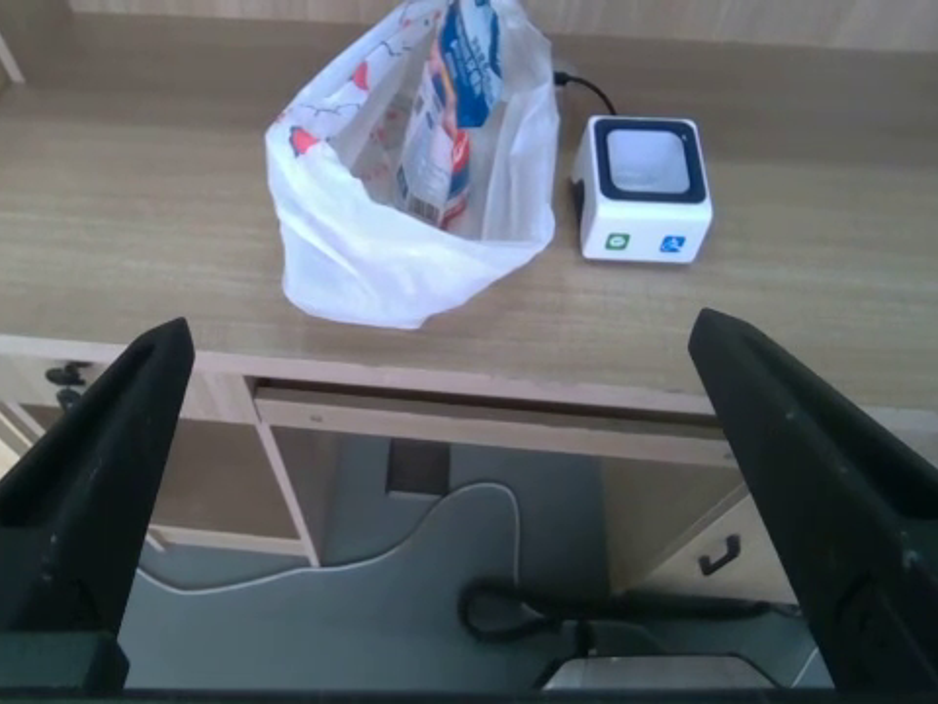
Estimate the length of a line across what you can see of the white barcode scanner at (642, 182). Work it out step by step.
True span ≈ 11.8 cm
Endpoints: (640, 260), (645, 117)
Span in pixels = √((645 - 640)² + (260 - 117)²) = 143 px
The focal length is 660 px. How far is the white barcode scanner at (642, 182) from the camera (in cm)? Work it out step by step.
Distance = focal length · true span / span in pixels = 660 · 11.8 / 143 = 54.5 cm
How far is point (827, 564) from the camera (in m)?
0.09
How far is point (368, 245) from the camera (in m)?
0.43
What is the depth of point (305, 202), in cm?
43.0
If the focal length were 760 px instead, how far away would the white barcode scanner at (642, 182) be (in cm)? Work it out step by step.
Distance = focal length · true span / span in pixels = 760 · 11.8 / 143 = 62.7 cm
